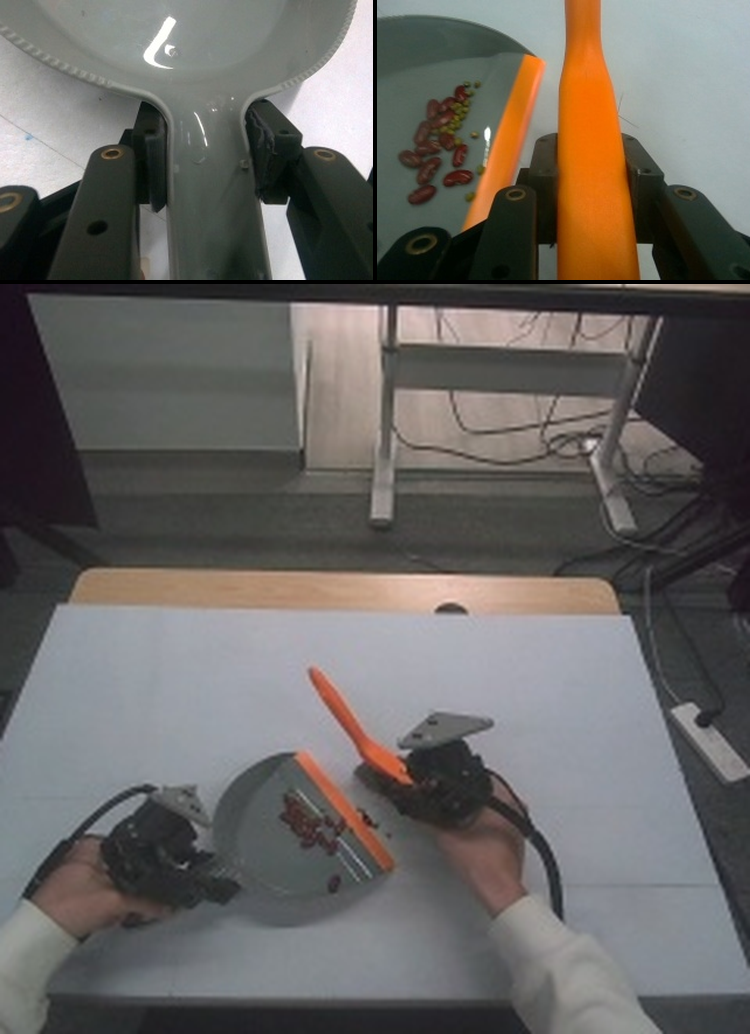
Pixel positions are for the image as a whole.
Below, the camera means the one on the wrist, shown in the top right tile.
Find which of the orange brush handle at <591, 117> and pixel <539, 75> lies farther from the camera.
Pixel <539, 75> is farther.
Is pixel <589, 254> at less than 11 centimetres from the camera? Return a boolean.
True
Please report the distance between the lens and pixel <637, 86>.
About 18.9 centimetres.
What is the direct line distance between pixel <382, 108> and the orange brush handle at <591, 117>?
Approximately 16.3 centimetres.
